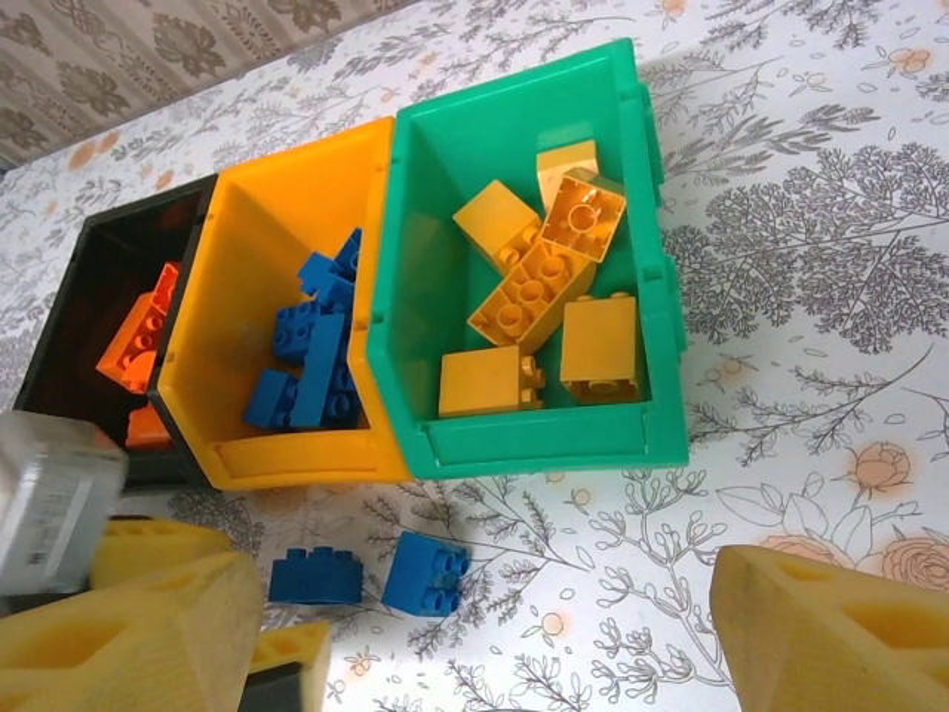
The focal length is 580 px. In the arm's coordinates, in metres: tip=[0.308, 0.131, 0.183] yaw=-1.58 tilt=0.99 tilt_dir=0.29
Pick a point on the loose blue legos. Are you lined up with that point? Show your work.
Loose blue legos: pixel (316, 576)
Spot straight below the gripper: (655, 623)
Error right in the picture ≈ -0.144 m
Error up in the picture ≈ 0.024 m
Picture right, in the arm's axes = (cos(yaw), sin(yaw)) = (cos(-1.58), sin(-1.58)) = (-0.009, -1.000)
Picture up, in the arm's axes = (-sin(yaw), cos(yaw)) = (1.000, -0.009)
Move = error right × picture right + error up × picture up = -0.144 × (-0.009, -1.000) + 0.024 × (1.000, -0.009) = (0.025, 0.144) m
Target = tip + move = (0.308, 0.131) + (0.025, 0.144) = (0.333, 0.275) m
Length of the move = √(0.025² + 0.144²) = 0.146 m
Lined up (within 0.02 m)? 0.146 ≥ 0.02, so no
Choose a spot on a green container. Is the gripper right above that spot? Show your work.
Green container: pixel (543, 438)
Spot straight below the gripper: (655, 623)
Error right in the picture ≈ -0.028 m
Error up in the picture ≈ 0.068 m
Picture right, in the arm's axes = (cos(yaw), sin(yaw)) = (cos(-1.58), sin(-1.58)) = (-0.009, -1.000)
Picture up, in the arm's axes = (-sin(yaw), cos(yaw)) = (1.000, -0.009)
Move = error right × picture right + error up × picture up = -0.028 × (-0.009, -1.000) + 0.068 × (1.000, -0.009) = (0.068, 0.027) m
Target = tip + move = (0.308, 0.131) + (0.068, 0.027) = (0.376, 0.158) m
Length of the move = √(0.068² + 0.027²) = 0.073 m
Lined up (within 0.02 m)? 0.073 ≥ 0.02, so no
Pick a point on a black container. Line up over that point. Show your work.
Black container: pixel (60, 356)
Spot straight below the gripper: (655, 623)
Error right in the picture ≈ -0.318 m
Error up in the picture ≈ 0.154 m
Picture right, in the arm's axes = (cos(yaw), sin(yaw)) = (cos(-1.58), sin(-1.58)) = (-0.009, -1.000)
Picture up, in the arm's axes = (-sin(yaw), cos(yaw)) = (1.000, -0.009)
Move = error right × picture right + error up × picture up = -0.318 × (-0.009, -1.000) + 0.154 × (1.000, -0.009) = (0.157, 0.317) m
Target = tip + move = (0.308, 0.131) + (0.157, 0.317) = (0.465, 0.448) m
Length of the move = √(0.157² + 0.317²) = 0.354 m
Lined up before the move (within 0.02 m)? 0.354 ≥ 0.02, so no
